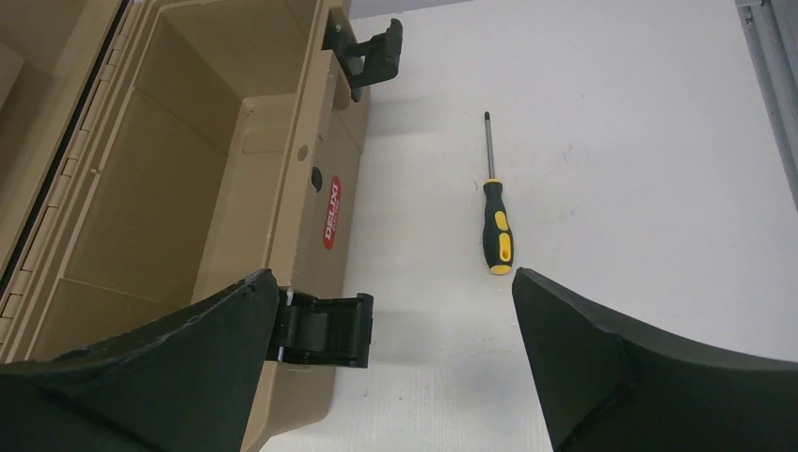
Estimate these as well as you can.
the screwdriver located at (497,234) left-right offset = 0.099 meters to the right.
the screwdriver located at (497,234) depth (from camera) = 0.399 meters.
